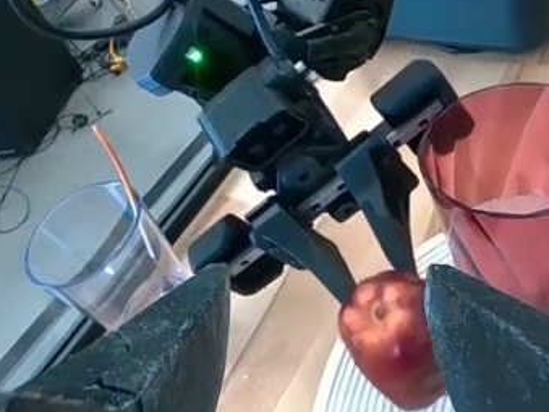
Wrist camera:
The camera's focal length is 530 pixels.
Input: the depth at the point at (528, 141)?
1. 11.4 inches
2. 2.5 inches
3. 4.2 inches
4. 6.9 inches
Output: 1
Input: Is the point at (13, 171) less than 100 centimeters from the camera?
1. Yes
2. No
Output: 2
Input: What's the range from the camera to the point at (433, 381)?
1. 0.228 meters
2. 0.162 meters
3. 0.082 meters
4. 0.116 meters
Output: 1
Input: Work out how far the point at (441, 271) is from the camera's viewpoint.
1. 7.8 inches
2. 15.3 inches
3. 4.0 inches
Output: 3
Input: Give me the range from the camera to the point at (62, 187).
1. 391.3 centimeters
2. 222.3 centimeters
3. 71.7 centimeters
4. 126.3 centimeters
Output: 2
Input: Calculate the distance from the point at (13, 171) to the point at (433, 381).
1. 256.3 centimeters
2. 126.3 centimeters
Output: 1
